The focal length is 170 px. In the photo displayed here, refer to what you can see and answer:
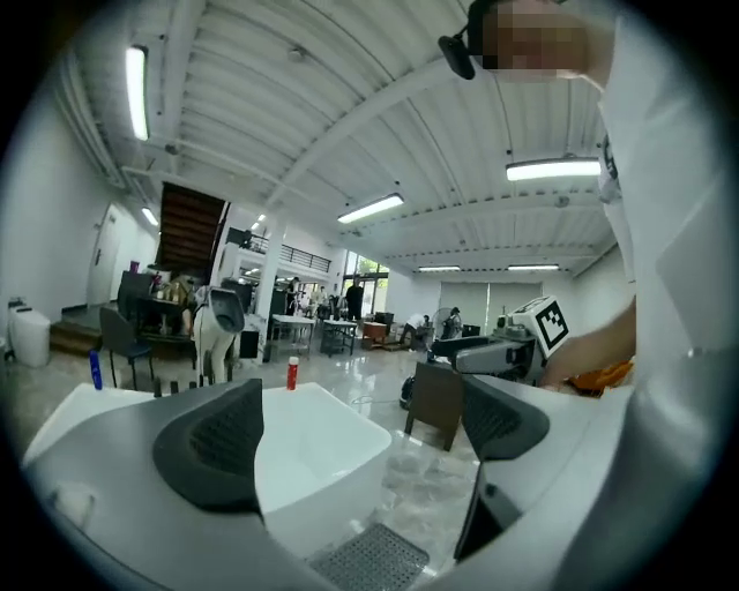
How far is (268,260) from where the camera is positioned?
2.886m

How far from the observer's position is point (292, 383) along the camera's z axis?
99.6 cm

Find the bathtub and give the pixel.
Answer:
(319, 444)

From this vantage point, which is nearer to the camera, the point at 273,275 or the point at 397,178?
the point at 397,178

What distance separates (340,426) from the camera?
0.732m

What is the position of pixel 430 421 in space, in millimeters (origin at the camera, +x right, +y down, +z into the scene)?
(530, 1138, 1303)

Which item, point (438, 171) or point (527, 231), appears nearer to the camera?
point (438, 171)

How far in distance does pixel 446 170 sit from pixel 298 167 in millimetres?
1787

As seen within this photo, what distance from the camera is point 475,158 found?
144.5cm

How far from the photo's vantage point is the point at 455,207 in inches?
94.41

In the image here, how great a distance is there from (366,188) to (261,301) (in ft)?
8.440

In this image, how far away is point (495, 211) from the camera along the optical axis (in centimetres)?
201.5

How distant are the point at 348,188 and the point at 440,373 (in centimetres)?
267.5

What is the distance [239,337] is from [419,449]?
2.650m

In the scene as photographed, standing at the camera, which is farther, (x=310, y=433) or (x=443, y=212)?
(x=443, y=212)

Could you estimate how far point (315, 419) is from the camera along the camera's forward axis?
75.2 centimetres

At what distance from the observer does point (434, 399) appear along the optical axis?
1314 millimetres

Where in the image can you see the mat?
(375, 562)

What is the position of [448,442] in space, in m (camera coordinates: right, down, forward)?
(0.675, 1.287, 1.161)
